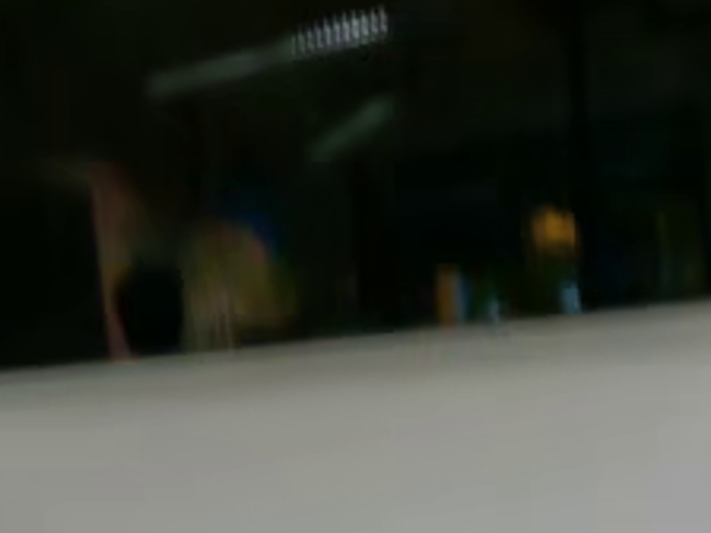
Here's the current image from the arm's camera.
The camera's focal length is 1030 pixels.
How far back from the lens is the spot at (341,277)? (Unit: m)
1.283 metres
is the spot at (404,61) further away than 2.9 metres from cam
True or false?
false
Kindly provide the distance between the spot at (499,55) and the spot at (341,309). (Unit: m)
0.350 metres
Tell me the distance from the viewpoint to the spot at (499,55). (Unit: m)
1.261 metres
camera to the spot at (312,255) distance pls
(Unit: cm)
130.1 centimetres
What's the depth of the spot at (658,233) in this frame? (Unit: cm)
115.7 centimetres
